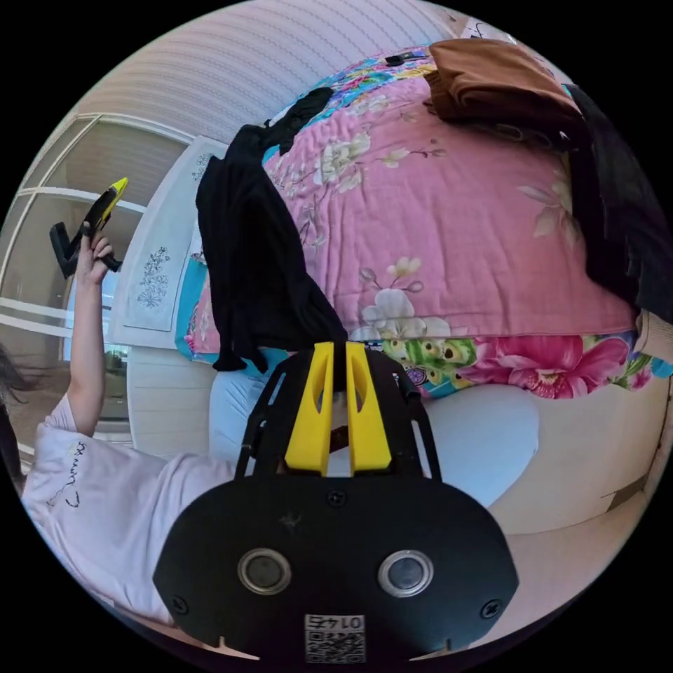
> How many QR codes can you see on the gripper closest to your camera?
There is one QR code on it.
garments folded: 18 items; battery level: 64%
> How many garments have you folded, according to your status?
I have folded 18 items.
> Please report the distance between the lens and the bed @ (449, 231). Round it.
18cm
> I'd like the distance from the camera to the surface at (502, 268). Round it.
15cm
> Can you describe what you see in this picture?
A fisheye view shows my black and yellow gripper in front of a bed with a pink floral cover and dark and brown clothes on it, while a person on the left holds up another black and yellow gripper.
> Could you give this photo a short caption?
Sorting clothes on a flowery bed with handheld grippers.
